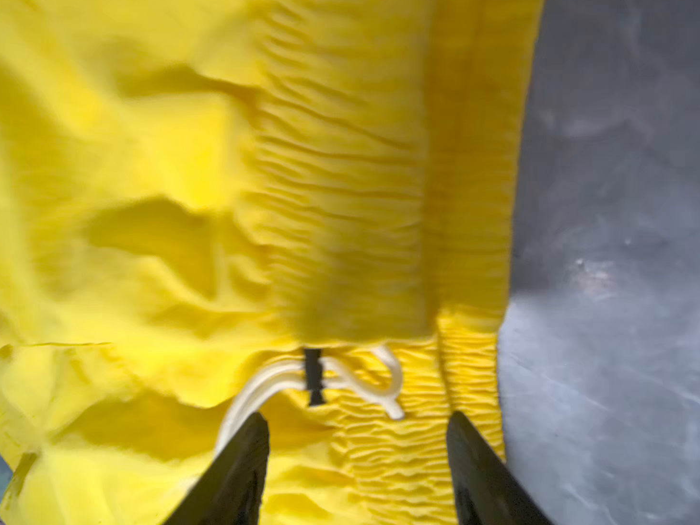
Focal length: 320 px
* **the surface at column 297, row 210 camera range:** 4 inches
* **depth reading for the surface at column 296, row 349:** 5 inches
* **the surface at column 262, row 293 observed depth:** 5 inches
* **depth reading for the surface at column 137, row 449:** 7 inches
